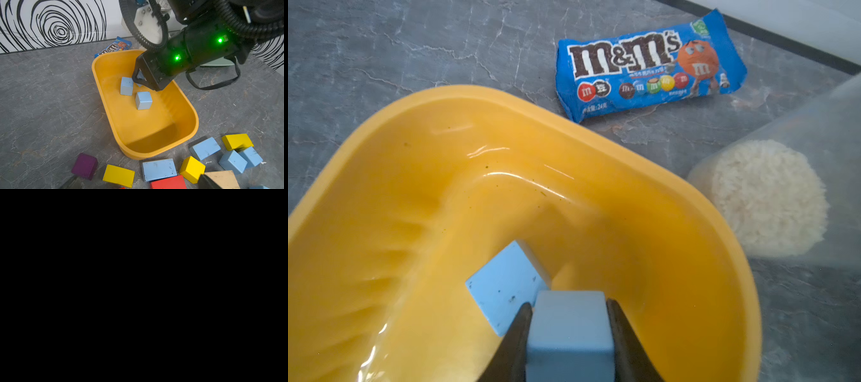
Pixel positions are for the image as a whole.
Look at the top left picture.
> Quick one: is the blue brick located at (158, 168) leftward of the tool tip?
no
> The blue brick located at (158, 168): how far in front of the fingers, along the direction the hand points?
9.3 cm
